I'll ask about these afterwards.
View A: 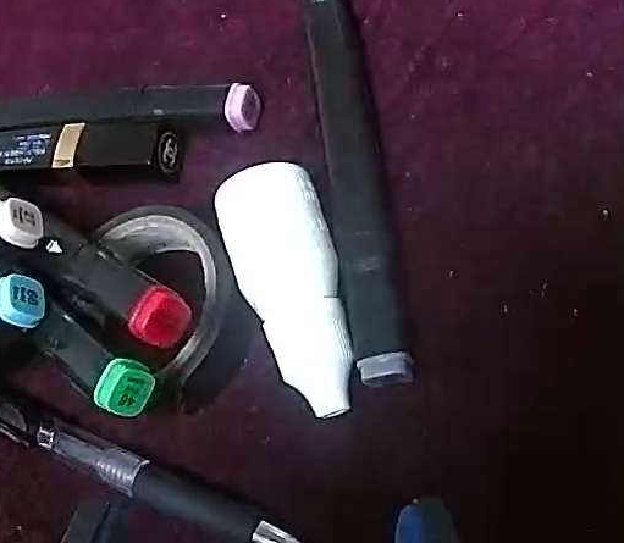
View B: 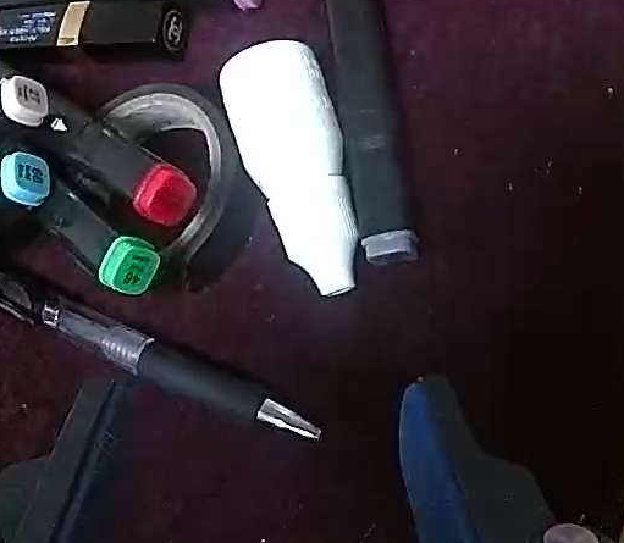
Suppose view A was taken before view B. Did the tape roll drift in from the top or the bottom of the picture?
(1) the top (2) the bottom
2
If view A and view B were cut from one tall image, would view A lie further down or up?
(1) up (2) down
1
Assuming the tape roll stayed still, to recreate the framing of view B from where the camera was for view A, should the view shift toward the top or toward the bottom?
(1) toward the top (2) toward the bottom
2
